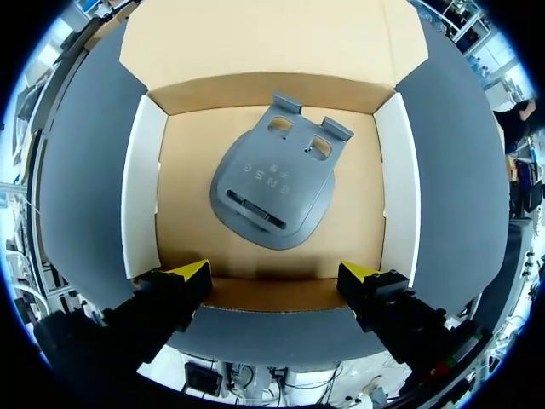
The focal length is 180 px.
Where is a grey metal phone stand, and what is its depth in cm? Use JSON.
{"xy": [273, 182], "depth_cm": 10.0}
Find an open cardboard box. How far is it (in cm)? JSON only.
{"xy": [143, 188], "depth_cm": 11.2}
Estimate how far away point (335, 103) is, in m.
0.117
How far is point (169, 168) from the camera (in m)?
0.129
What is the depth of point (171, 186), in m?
0.130
